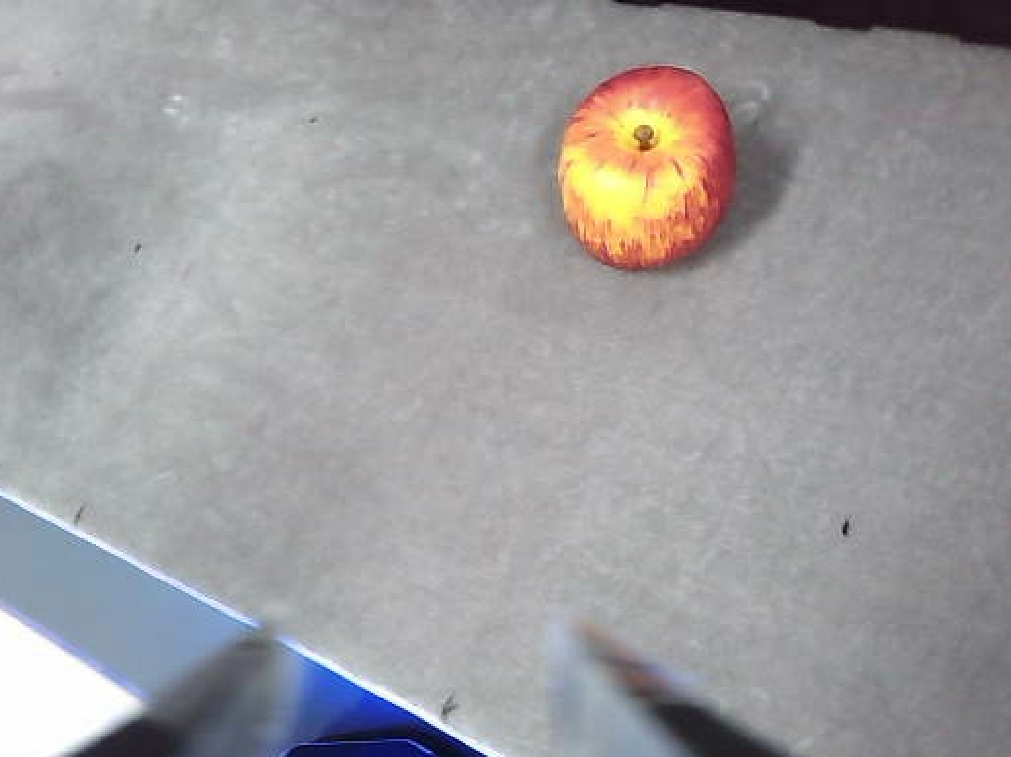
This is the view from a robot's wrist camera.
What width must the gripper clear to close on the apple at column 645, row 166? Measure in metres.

0.067 m

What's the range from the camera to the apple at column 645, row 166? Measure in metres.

0.329 m

